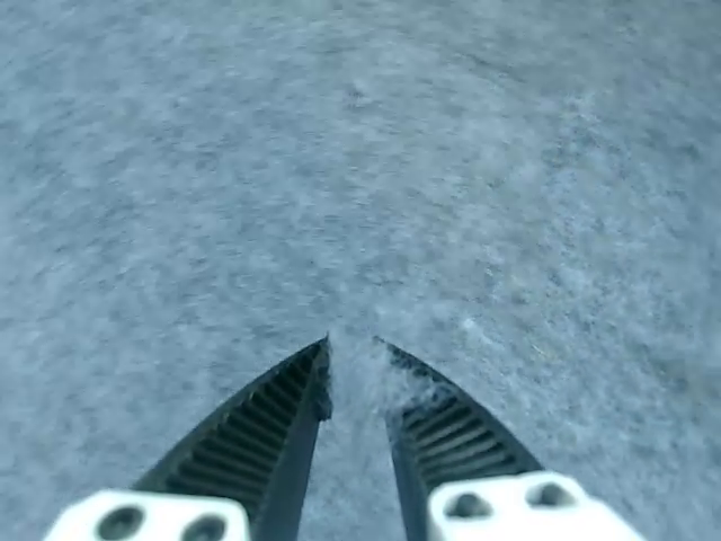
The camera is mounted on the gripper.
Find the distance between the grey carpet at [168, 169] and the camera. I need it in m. 0.207 m
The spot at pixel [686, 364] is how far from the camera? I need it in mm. 156 mm
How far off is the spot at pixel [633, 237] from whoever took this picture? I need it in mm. 173 mm
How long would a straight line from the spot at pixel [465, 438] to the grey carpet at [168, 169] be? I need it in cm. 16.6 cm
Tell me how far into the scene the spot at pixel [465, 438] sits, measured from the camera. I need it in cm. 9.3 cm
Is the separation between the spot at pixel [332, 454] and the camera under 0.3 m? yes
